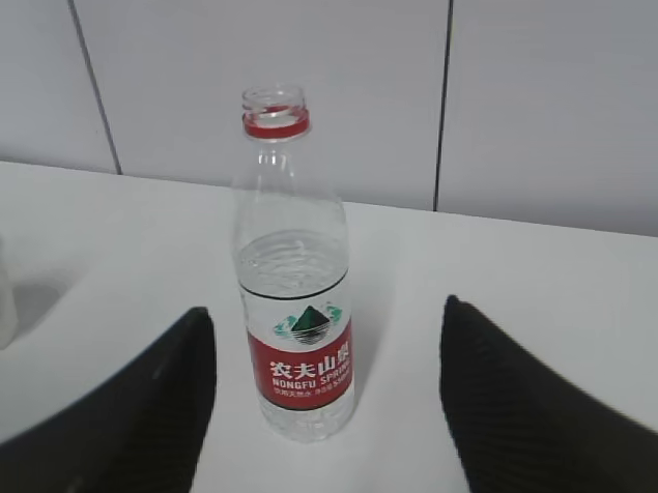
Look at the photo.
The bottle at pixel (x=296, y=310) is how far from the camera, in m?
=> Close to 0.272 metres.
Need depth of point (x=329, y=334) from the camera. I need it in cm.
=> Its depth is about 28.8 centimetres.
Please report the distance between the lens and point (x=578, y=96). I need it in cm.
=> Estimated at 48.5 centimetres.
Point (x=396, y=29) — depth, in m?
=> It's roughly 0.485 metres from the lens.
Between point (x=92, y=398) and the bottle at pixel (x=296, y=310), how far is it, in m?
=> 0.191 metres
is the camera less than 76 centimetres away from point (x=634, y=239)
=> yep
